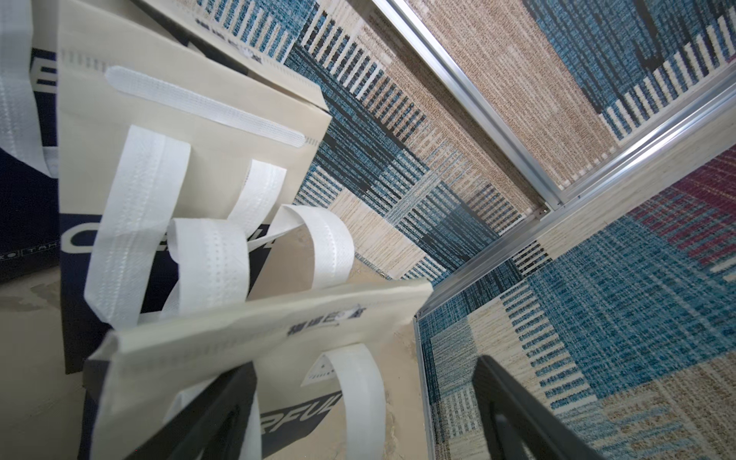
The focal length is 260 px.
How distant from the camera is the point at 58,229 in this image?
0.471 ft

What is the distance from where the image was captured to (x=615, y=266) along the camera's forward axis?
0.41 meters

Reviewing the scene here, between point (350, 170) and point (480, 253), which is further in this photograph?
point (480, 253)

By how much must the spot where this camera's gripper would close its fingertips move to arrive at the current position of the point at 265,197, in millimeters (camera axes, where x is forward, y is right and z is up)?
(85, -69, 70)

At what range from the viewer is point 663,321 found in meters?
0.34

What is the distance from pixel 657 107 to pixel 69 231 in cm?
74.3

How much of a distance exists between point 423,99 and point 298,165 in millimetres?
360

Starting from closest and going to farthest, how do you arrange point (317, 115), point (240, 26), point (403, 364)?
point (317, 115) < point (240, 26) < point (403, 364)

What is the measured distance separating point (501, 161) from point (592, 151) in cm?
16.0

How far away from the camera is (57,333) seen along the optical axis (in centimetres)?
22.9

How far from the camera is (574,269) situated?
457 mm

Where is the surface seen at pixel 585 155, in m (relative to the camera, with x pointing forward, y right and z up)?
(0.486, 0.419, 0.127)

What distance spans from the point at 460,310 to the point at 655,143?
0.45m

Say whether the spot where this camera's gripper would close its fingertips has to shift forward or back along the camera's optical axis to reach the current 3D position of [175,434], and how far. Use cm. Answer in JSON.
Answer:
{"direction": "back", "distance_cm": 3.3}

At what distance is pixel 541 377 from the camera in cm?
41.4

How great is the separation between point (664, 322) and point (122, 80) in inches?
22.33

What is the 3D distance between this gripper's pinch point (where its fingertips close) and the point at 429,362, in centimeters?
59.5

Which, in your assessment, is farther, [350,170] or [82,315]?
[350,170]

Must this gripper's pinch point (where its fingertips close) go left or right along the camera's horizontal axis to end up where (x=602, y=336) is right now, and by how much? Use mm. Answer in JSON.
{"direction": "right", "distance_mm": 348}

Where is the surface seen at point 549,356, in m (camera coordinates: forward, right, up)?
(0.418, 0.302, -0.194)

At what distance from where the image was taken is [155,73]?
0.12 m

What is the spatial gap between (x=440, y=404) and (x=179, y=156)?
0.60 meters

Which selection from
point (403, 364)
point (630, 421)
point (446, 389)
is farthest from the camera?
point (446, 389)

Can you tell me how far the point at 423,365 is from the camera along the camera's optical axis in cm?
61.1

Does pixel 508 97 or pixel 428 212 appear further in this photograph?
pixel 428 212

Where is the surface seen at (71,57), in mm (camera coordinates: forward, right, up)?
(100, -113, 61)

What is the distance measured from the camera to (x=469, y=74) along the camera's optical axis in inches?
16.99
